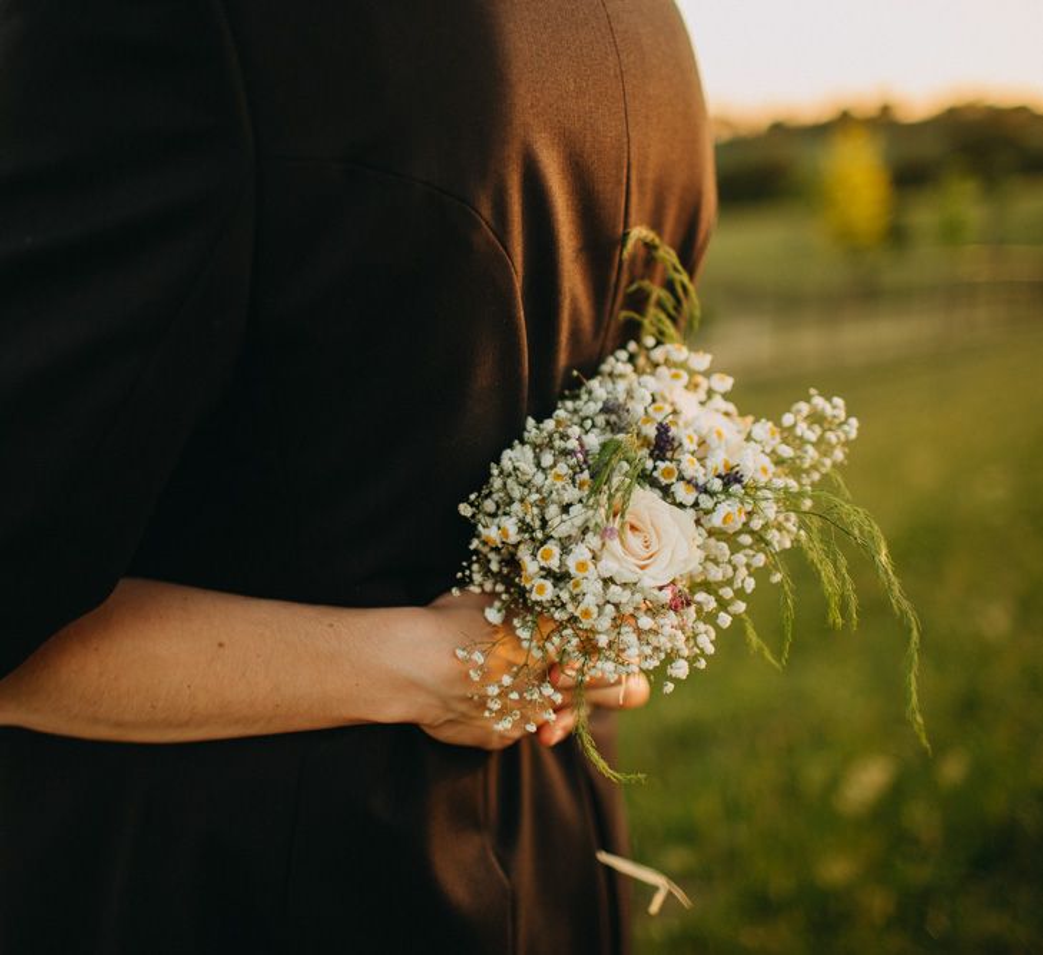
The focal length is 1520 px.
Tell me the distance from the viewpoint to the bouquet at (655, 523). A rough figure will do. Tell me briefly. Depth: 72 centimetres.
What distance separates the ribbon from the camera? A rough figure will do. Tell me briefly. The camera is 83 centimetres from the ribbon.
Can you tell how far the cream rose at (651, 543) is from the camera? A rough figure will do. Tell me briefly. The cream rose at (651, 543) sits about 71 centimetres away.
